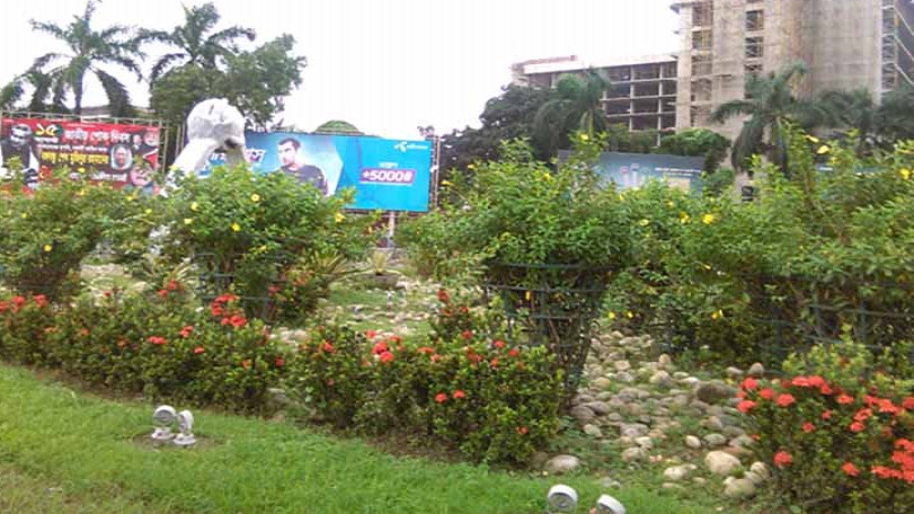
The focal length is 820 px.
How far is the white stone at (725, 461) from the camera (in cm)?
355.9
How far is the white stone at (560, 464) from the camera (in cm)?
359.9
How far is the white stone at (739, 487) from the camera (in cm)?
330.3
